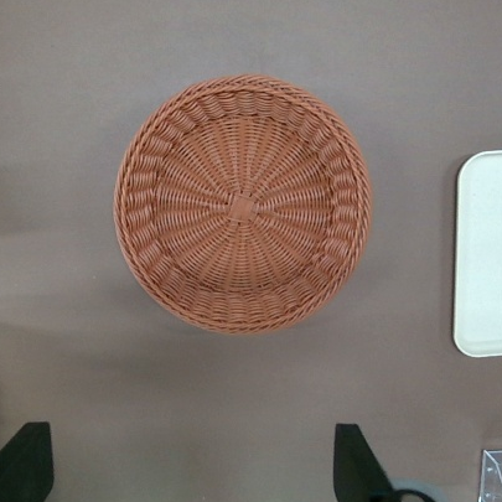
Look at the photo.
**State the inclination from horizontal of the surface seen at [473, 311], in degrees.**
About 0°

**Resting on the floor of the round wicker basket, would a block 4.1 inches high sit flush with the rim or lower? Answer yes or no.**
No

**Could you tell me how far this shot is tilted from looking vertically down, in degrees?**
About 10°

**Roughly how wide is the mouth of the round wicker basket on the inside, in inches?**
About 10.8 inches

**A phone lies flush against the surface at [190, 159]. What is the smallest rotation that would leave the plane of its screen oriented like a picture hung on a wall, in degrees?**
About 88°

